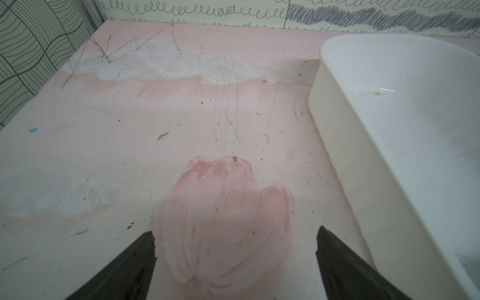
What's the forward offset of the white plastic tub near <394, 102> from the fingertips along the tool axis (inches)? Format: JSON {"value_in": 6.2}
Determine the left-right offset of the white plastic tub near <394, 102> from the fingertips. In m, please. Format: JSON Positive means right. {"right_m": 0.207}
